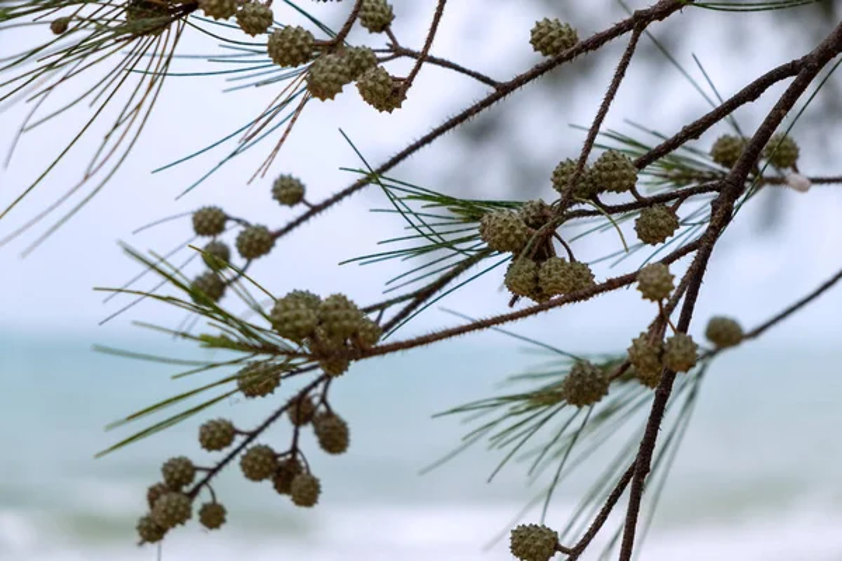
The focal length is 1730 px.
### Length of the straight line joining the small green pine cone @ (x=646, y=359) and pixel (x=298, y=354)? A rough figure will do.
Roughly 4in

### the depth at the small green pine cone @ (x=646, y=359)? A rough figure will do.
Roughly 21in

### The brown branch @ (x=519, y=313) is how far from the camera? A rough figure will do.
Roughly 22in

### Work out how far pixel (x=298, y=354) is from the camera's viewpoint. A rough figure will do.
Roughly 22in

